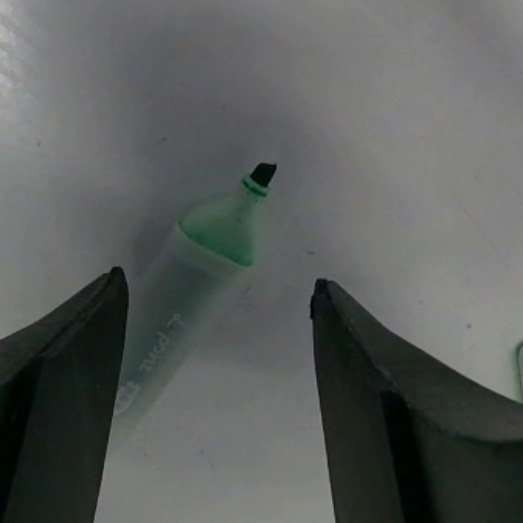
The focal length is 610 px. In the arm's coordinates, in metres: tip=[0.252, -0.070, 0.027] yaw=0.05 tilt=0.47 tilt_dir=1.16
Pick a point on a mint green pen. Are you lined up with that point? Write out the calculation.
Mint green pen: pixel (187, 287)
Going straight down, the gripper lands at: (211, 264)
Gap right in the picture ~ -0.007 m
Gap up in the picture ~ -0.007 m
Picture right, in the arm's axes = (cos(yaw), sin(yaw)) = (cos(0.05), sin(0.05)) = (0.999, 0.050)
Picture up, in the arm's axes = (-sin(yaw), cos(yaw)) = (-0.050, 0.999)
Move = gap right * picture right + gap up * picture up = -0.007 * (0.999, 0.050) + (-0.007) * (-0.050, 0.999) = (-0.007, -0.007) m
Target = tip + move = (0.252, -0.070) + (-0.007, -0.007) = (0.245, -0.077) m
Distance to move = sqrt((-0.007)**2 + (-0.007)**2) = 0.010 m
Lined up (within 0.02 m)? 0.010 < 0.02, so yes
